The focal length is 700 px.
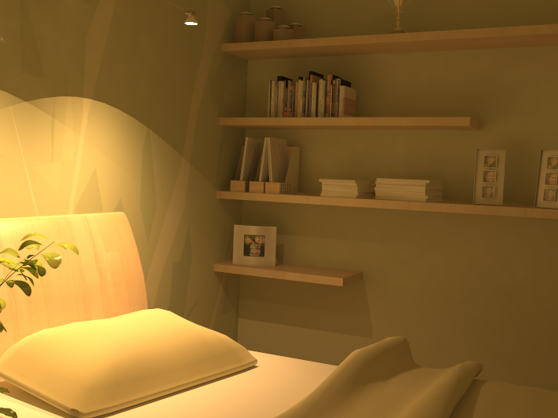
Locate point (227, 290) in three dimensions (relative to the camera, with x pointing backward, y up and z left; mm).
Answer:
(-3960, -463, 295)

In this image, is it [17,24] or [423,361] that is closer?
[17,24]

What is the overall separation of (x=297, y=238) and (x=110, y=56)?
4.99ft

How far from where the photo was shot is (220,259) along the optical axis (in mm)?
3869

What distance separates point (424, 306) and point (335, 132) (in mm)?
1031

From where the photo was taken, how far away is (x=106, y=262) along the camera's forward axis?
277 cm

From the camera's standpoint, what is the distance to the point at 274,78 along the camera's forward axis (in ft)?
13.0

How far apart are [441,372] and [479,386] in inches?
6.0

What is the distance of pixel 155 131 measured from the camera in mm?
3254

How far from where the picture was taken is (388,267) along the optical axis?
12.1 ft

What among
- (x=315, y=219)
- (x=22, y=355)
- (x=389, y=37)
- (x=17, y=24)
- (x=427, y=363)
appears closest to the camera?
(x=22, y=355)

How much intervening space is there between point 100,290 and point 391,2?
2.01 meters

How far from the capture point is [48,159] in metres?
2.65

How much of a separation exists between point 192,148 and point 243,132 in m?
0.55

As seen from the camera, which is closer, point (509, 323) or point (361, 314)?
point (509, 323)

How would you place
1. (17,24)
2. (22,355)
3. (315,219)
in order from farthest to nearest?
(315,219) > (17,24) > (22,355)

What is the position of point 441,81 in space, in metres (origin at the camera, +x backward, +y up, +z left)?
(-3.54, 0.65, -0.82)

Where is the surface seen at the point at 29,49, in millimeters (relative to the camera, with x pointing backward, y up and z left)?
(-2523, 590, 920)

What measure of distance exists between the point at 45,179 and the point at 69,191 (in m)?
0.14

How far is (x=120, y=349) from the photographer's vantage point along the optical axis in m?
2.13

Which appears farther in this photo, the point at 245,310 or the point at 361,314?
the point at 245,310

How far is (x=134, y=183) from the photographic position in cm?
314

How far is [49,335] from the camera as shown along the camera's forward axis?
219 cm
